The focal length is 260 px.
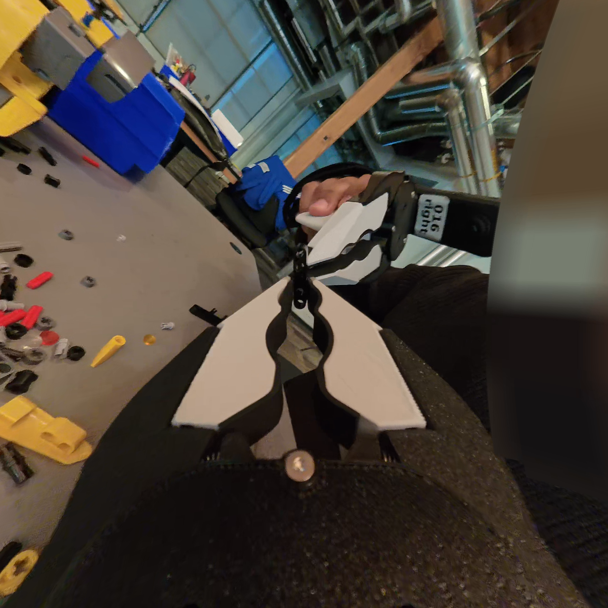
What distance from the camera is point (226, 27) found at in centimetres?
477.9

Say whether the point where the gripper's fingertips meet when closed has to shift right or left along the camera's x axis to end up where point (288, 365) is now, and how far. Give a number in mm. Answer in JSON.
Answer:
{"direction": "left", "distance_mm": 36}

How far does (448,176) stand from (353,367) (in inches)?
140.00

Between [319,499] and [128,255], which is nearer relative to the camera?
[319,499]

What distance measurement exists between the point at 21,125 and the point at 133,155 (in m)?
0.144

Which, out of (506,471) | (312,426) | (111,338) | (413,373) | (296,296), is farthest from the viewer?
(312,426)

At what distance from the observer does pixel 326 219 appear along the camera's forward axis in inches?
7.72

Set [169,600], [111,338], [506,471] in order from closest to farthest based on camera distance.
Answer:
[169,600] < [111,338] < [506,471]

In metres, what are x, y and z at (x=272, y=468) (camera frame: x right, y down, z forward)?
(-0.006, 0.033, 0.051)

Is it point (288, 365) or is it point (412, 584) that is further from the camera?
point (288, 365)

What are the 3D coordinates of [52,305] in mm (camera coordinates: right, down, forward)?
(-147, 1, 148)

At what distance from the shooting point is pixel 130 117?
0.293 metres

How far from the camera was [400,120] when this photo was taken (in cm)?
343.7

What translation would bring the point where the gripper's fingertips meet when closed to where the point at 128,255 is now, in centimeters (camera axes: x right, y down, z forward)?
(-16.3, -3.1, 8.4)

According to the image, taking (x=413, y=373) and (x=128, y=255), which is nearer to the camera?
(x=413, y=373)

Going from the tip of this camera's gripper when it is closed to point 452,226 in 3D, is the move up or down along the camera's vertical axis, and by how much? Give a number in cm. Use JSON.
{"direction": "up", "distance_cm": 5.4}

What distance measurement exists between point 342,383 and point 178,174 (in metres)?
4.005

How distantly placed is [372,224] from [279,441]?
0.684 ft

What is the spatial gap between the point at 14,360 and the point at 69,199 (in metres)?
0.171

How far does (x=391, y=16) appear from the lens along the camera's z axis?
7.363ft

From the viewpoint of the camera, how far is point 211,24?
185.94 inches

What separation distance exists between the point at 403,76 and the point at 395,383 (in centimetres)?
331.8

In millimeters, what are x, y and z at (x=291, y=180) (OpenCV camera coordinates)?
(-117, -1130, 2326)

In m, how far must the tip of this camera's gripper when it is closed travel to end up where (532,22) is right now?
3.552

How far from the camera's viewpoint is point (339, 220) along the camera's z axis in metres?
0.170

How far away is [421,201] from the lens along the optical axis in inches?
9.56

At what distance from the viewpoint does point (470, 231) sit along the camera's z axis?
0.212 metres
